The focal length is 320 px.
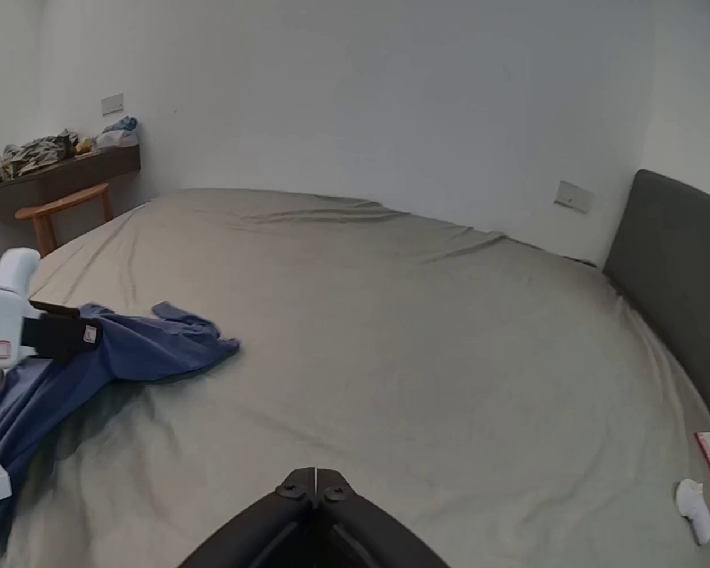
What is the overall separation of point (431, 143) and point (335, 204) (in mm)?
445

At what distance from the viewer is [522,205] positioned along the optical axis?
3.915 ft

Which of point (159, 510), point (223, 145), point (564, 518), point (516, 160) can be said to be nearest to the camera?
point (159, 510)

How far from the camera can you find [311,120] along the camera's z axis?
1.184m

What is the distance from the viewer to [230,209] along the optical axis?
1086 millimetres

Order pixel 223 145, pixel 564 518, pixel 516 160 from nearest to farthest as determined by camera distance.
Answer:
pixel 564 518 < pixel 516 160 < pixel 223 145

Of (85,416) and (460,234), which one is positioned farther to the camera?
(460,234)

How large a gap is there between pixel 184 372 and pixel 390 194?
1084 millimetres

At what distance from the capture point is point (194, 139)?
1267 mm

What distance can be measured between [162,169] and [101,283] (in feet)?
3.452

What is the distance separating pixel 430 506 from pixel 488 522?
0.242 ft

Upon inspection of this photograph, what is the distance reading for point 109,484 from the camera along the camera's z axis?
0.222 metres

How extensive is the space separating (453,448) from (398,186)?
3.557 ft

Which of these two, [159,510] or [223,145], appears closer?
[159,510]

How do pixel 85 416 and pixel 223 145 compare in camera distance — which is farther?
pixel 223 145

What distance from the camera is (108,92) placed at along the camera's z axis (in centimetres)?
115.8

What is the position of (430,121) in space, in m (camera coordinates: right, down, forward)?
(0.295, -0.625, 1.118)

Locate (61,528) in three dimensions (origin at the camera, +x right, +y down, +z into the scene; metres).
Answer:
(-0.296, 0.238, 0.156)

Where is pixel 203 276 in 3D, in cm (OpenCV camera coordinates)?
(-32.4, -2.3, 63.4)

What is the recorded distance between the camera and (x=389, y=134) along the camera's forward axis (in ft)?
3.833

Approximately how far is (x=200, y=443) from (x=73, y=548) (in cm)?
19.7

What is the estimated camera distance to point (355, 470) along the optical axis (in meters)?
0.310

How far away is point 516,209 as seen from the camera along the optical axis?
1205 mm
